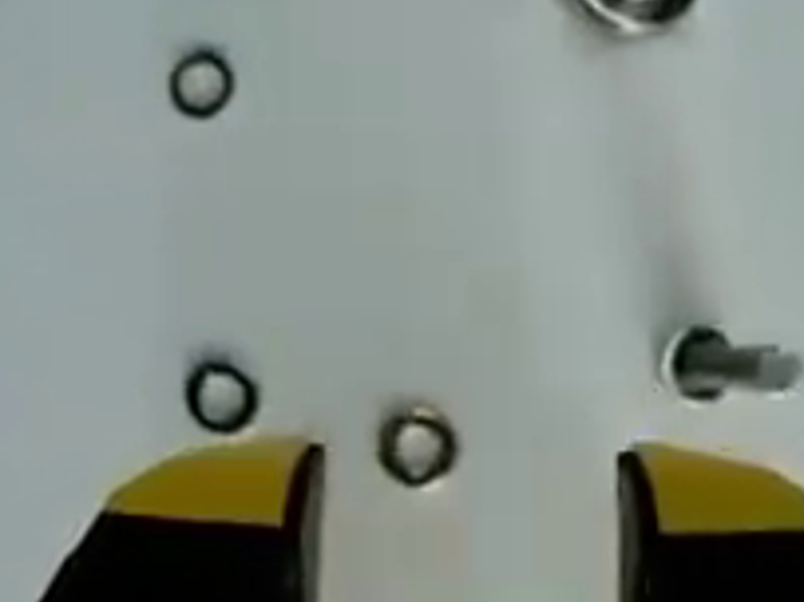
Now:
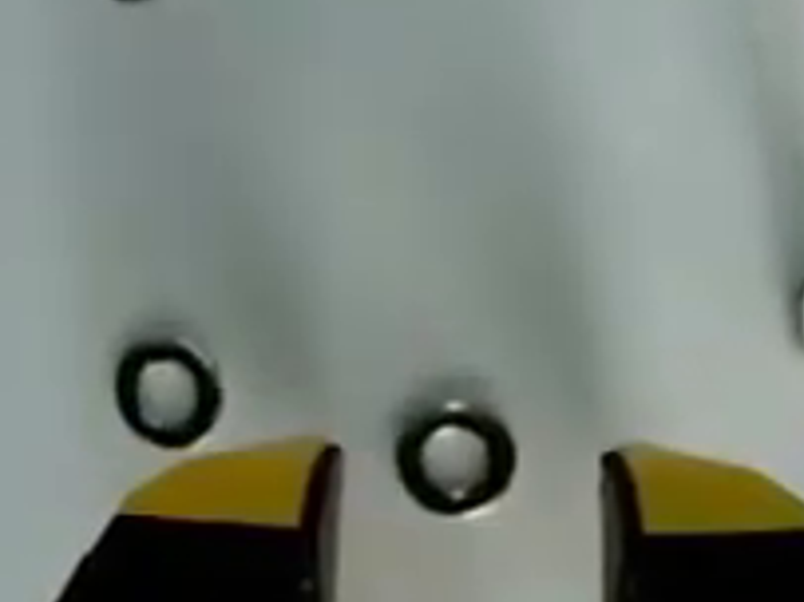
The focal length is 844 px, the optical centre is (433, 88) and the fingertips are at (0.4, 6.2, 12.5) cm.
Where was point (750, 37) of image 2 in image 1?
[645, 165]
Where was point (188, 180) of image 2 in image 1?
[239, 251]
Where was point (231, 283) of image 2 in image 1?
[272, 326]
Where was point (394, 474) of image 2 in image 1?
[376, 455]
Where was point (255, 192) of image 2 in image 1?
[287, 262]
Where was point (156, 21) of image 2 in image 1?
[216, 136]
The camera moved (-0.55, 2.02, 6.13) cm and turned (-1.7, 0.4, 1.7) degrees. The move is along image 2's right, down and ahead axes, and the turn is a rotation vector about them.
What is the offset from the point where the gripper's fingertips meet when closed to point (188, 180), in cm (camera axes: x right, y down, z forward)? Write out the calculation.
Same point in image 1: (239, 251)
Lens distortion: too large to triangulate
Estimated depth ~ 13.8 cm
Right of the camera ~ -4.2 cm
Down from the camera ~ 1.6 cm
Offset = (right, down, depth) - fingertips = (-4.2, 1.6, 13.8) - (0.4, 6.2, 12.5) = (-4.6, -4.6, 1.3) cm
Between the fingers? no
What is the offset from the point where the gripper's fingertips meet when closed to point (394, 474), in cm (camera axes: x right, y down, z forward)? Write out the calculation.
Same point in image 1: (376, 455)
Lens distortion: too large to triangulate
Estimated depth ~ 12.4 cm
Right of the camera ~ -0.6 cm
Down from the camera ~ 6.1 cm
Offset = (right, down, depth) - fingertips = (-0.6, 6.1, 12.4) - (0.4, 6.2, 12.5) = (-1.0, -0.1, -0.1) cm
Between the fingers? yes
